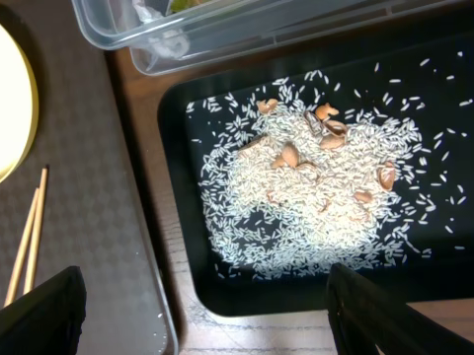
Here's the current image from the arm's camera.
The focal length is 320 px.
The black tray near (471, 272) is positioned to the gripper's right.
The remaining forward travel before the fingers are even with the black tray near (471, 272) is 11.3 centimeters.
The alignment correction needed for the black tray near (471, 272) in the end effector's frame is 20.0 centimeters right and 9.1 centimeters down.
